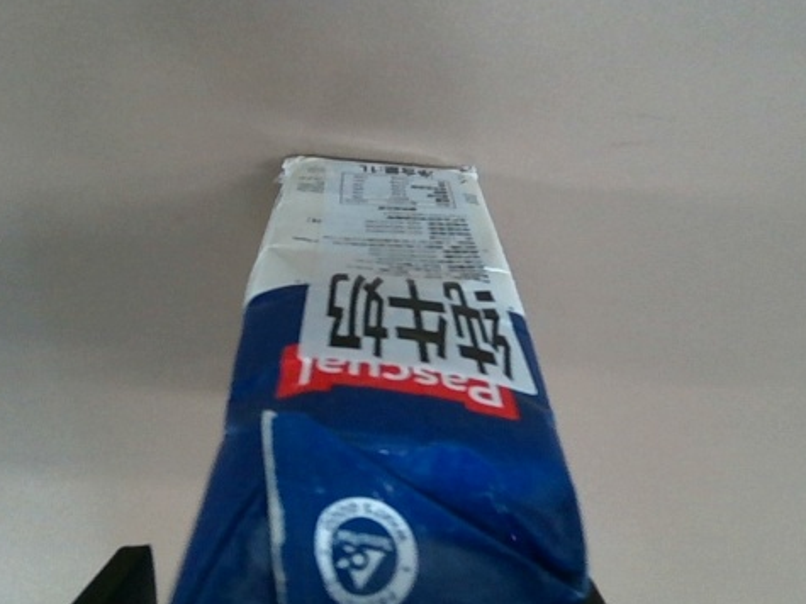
Q1. Where is the milk left-right relative to the gripper fingers, and how far? Roughly is fine. Reply in plain English.
A1. 0.01 meters right, approximately.

Q2. In the wrist camera's image, what's the vertical gap between the milk and the gripper's pointing direction? Roughly is fine. Reply in plain English.
A2. It's 0.04 meters up.

